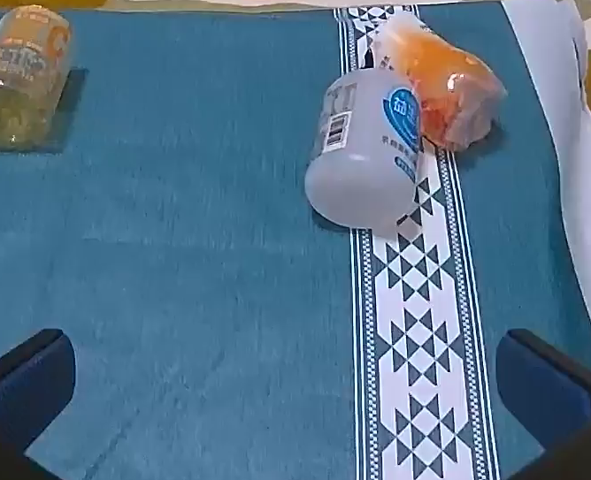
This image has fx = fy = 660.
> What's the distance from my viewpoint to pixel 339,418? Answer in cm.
31.6 cm.
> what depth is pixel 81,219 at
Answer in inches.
14.6 in.
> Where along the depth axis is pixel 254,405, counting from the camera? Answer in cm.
31.7 cm.
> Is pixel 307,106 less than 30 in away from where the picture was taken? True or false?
True.
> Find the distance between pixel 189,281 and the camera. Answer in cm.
35.3 cm.
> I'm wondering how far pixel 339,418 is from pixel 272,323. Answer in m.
0.061 m.
